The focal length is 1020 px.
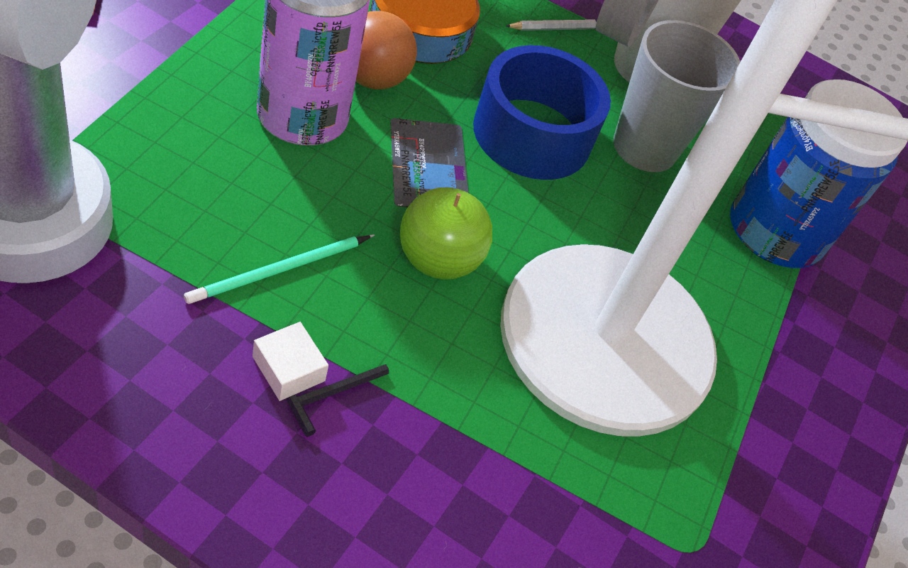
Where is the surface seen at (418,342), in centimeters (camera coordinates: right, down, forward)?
(-2.3, 3.7, 64.0)

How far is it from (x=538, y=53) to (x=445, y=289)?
0.21 meters

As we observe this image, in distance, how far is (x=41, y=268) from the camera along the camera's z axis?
0.59 m

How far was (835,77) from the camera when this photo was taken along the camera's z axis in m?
0.91

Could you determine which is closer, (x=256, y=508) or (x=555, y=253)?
(x=256, y=508)

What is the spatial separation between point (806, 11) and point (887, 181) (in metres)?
0.44

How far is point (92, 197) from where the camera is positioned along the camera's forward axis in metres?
0.61

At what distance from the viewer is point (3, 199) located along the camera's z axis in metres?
0.57

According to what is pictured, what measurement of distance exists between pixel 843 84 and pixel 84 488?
0.54 meters

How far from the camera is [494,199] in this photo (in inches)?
28.67

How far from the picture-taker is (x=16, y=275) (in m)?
0.59

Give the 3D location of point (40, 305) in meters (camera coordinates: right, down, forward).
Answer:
(-0.243, 0.013, 0.600)

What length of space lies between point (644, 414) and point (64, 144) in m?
0.38

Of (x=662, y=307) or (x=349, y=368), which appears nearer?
(x=349, y=368)

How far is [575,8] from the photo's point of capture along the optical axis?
0.89 metres

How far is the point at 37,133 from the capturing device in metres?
0.54

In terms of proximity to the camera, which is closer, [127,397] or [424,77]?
[127,397]
